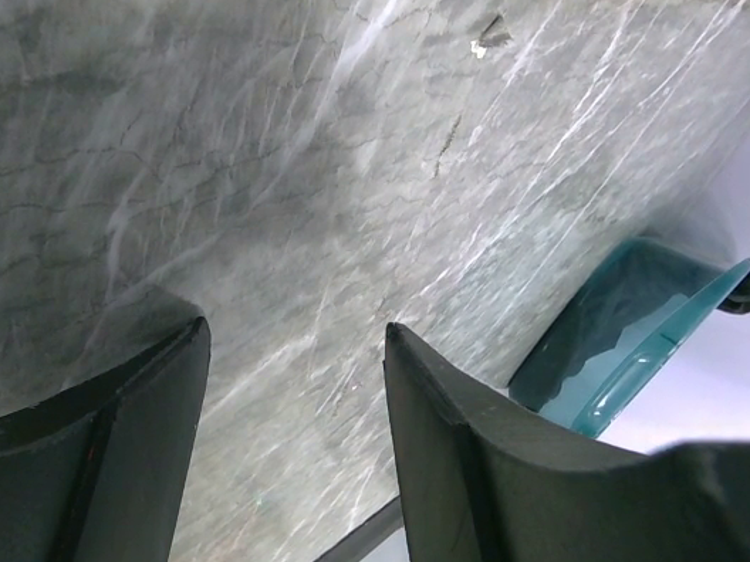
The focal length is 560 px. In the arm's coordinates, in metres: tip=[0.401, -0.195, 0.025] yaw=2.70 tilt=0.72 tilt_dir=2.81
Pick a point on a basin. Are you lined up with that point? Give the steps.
Basin: at (614, 328)
Going straight down, the gripper lands at: (253, 296)
Error right in the image ≈ 0.321 m
Error up in the image ≈ -0.248 m
Image right, in the arm's axes = (cos(yaw), sin(yaw)) = (cos(2.70), sin(2.70)) = (-0.904, 0.427)
Image up, in the arm's axes = (-sin(yaw), cos(yaw)) = (-0.427, -0.904)
Move = error right × image right + error up × image up = 0.321 × (-0.904, 0.427) + (-0.248) × (-0.427, -0.904) = (-0.184, 0.361) m
Target = tip + move = (0.401, -0.195) + (-0.184, 0.361) = (0.217, 0.166) m
Distance to move = √((-0.184)² + 0.361²) = 0.405 m
Lined up (within 0.02 m)? 0.405 ≥ 0.02, so no
